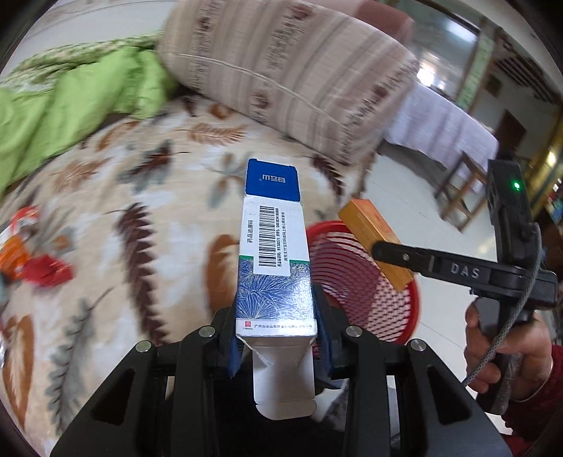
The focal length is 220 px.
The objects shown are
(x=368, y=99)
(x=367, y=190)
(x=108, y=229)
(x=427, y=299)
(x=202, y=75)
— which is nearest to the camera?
(x=108, y=229)

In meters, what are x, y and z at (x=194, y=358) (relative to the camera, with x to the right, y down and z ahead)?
(-0.030, 0.042, 0.061)

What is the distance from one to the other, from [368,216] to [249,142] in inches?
14.04

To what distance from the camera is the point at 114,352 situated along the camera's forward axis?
5.80 inches

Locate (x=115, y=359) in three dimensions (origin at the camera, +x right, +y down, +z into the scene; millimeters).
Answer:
(-168, 127, 143)

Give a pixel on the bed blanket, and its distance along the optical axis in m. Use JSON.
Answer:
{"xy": [141, 218], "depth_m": 0.261}

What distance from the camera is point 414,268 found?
0.143 meters

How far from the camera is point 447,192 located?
1.304 meters

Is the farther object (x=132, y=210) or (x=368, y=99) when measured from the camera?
(x=368, y=99)

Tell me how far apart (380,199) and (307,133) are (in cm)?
92.4

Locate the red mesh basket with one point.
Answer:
(352, 278)

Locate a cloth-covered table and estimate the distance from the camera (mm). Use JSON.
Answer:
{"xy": [443, 120], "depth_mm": 1154}

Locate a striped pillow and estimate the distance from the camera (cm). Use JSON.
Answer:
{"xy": [289, 77], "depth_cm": 38.4}

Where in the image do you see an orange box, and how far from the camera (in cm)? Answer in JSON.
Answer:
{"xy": [373, 239], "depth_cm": 19.1}

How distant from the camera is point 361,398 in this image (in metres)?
0.045

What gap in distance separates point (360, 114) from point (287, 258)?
0.374 metres

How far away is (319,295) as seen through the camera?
0.326ft

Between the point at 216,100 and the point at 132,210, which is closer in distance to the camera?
the point at 132,210

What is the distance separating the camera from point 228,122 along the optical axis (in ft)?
1.709

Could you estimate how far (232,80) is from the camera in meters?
0.461

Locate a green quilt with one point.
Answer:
(70, 105)

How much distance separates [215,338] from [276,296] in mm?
31

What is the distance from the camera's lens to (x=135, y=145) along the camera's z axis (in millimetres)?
375
